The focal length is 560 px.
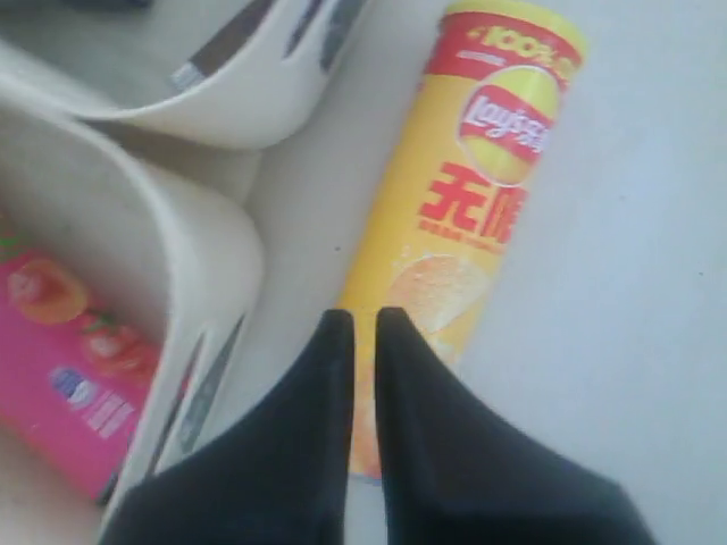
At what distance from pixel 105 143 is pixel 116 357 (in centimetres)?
13.0

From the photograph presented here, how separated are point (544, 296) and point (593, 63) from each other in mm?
130

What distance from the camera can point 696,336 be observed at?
0.297m

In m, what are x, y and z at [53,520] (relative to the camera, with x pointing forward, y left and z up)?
(0.249, 0.136, -0.121)

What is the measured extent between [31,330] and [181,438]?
0.086 meters

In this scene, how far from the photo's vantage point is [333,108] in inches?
12.71

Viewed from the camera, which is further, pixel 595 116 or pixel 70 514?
pixel 595 116

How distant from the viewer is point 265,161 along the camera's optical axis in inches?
12.82

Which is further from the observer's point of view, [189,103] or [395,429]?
[189,103]

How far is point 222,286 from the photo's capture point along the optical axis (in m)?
0.230

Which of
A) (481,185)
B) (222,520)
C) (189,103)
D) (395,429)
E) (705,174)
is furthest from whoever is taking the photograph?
(705,174)

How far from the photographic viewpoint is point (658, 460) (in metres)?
0.298

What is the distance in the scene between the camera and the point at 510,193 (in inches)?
9.51

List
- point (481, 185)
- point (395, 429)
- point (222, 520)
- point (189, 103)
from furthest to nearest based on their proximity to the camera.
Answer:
point (481, 185), point (189, 103), point (395, 429), point (222, 520)

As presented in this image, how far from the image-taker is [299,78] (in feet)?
0.797

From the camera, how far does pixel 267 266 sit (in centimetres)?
32.4

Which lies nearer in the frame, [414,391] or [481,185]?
[414,391]

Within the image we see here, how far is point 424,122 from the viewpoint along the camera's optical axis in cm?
24.4

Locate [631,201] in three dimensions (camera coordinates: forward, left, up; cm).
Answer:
(30.2, -14.5, 2.5)

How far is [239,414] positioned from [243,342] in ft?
0.137

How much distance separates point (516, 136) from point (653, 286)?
13.0 centimetres

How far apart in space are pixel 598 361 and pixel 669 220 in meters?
0.084

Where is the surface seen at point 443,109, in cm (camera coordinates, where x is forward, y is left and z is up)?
(23.8, -3.5, 5.9)
